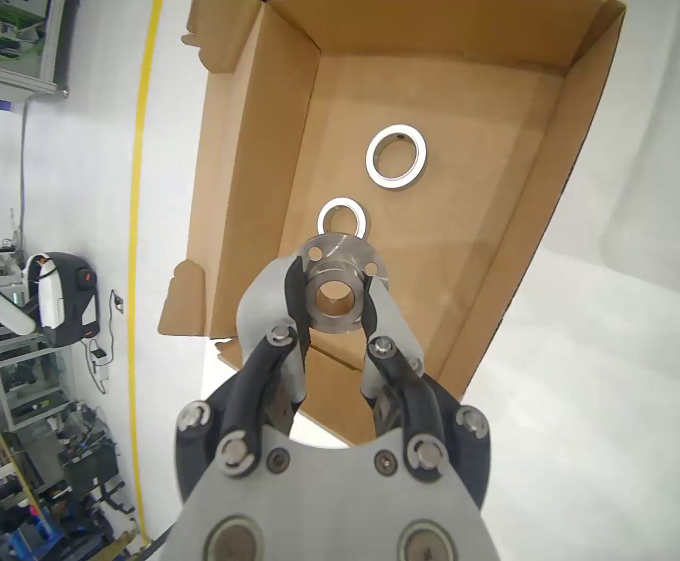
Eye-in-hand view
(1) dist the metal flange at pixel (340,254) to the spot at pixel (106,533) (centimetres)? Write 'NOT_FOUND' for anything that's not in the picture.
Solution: ~483.2 cm
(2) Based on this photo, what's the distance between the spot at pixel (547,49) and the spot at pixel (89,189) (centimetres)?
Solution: ~254.6 cm
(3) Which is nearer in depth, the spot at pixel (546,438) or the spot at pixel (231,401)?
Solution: The spot at pixel (231,401)
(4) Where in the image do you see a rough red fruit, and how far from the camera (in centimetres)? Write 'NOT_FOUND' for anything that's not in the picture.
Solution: NOT_FOUND
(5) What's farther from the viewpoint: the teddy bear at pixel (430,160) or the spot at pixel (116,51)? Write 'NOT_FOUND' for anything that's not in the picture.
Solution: NOT_FOUND
